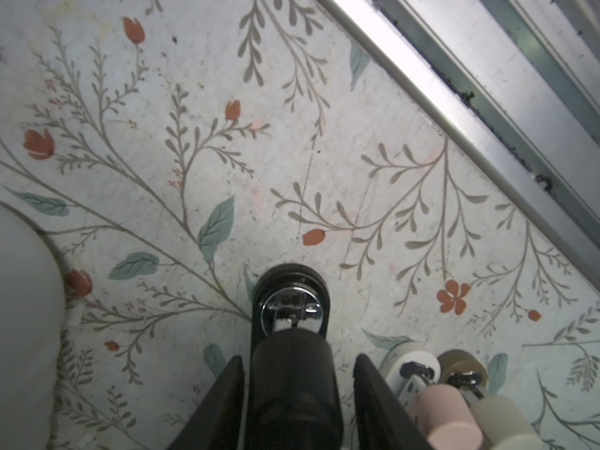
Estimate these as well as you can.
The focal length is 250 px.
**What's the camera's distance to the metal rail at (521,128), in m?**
Along the camera's viewing axis, the metal rail at (521,128) is 0.119 m out.

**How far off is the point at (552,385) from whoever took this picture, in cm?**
The camera sees the point at (552,385) at a depth of 15.1 cm.

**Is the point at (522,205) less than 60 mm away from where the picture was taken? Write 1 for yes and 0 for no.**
0

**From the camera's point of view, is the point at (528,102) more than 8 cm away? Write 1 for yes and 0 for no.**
1

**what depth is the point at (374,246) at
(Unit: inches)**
The point at (374,246) lies at roughly 4.9 in from the camera.

